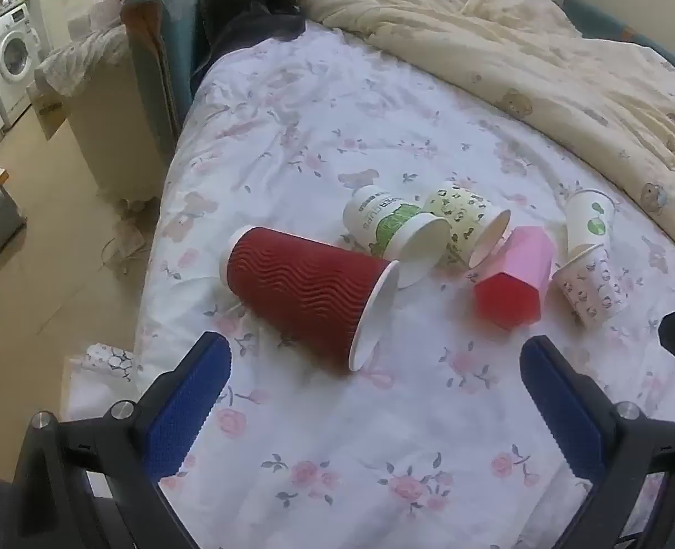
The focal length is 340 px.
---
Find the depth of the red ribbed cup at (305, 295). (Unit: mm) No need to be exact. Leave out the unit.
230
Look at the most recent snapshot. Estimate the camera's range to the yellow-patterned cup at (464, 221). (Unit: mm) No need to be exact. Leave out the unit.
298
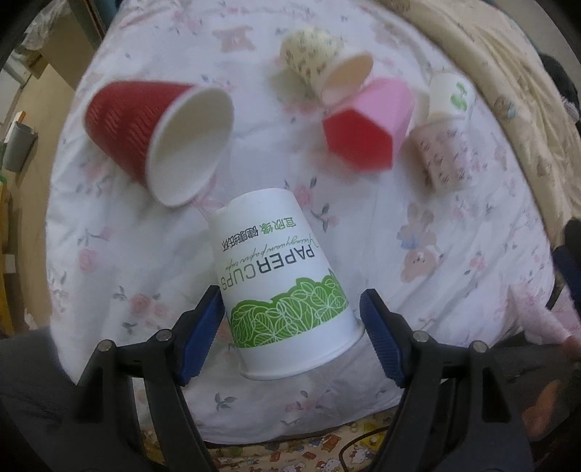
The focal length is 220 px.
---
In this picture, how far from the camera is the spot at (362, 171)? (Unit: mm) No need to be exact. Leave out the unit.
195
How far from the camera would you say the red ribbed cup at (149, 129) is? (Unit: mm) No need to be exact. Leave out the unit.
91
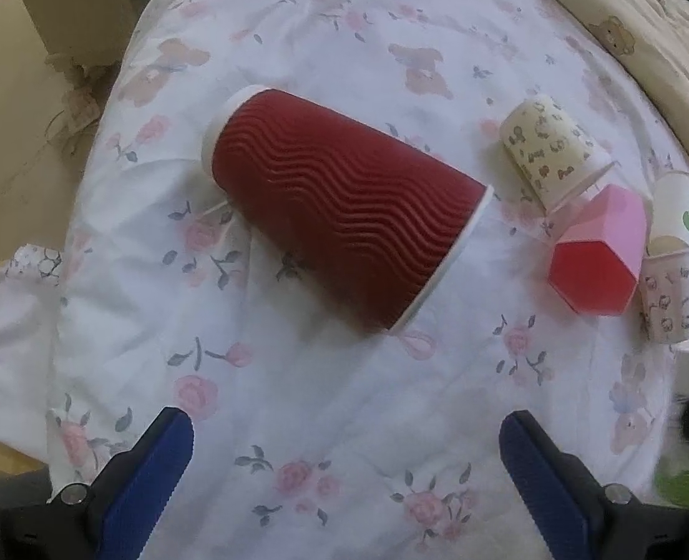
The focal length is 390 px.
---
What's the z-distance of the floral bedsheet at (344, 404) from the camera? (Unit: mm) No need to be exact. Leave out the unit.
188
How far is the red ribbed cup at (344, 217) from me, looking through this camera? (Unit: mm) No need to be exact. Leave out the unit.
153
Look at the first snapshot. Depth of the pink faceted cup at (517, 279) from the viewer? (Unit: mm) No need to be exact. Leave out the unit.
255
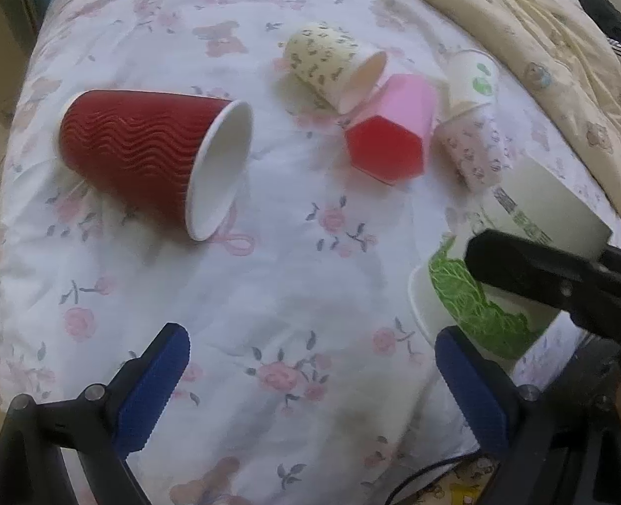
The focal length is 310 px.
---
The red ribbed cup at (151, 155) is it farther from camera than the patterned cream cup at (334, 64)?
no
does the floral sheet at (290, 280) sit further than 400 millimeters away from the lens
no
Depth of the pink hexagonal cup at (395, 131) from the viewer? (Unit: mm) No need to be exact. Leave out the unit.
200
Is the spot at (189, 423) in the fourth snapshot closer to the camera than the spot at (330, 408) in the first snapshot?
yes
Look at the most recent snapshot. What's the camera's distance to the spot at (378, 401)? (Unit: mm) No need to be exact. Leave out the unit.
192
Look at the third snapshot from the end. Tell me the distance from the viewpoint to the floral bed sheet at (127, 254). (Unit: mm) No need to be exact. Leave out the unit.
145
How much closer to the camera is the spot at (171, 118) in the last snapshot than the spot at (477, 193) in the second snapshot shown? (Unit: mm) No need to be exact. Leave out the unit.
85
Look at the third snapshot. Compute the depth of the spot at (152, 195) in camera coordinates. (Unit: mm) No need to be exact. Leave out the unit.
182
